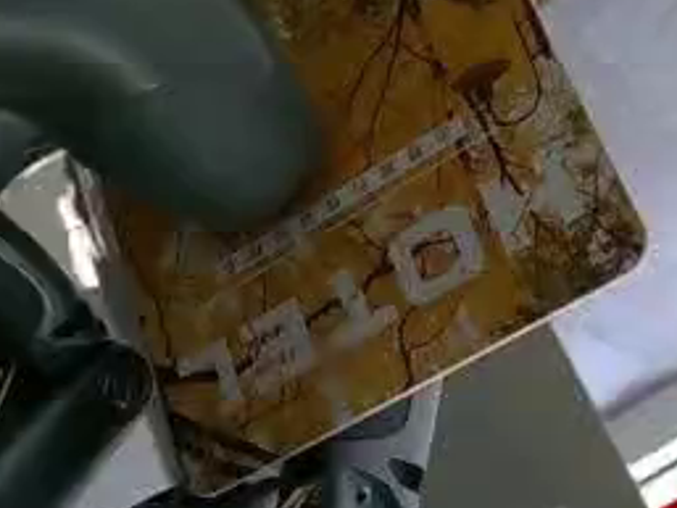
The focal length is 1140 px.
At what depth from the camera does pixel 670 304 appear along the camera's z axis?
271.9cm

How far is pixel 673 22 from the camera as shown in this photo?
1.876m

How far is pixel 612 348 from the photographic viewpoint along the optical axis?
2802 millimetres

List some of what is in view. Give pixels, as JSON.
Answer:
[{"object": "brown-gold card", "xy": [383, 182]}]

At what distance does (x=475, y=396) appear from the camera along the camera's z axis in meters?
1.061
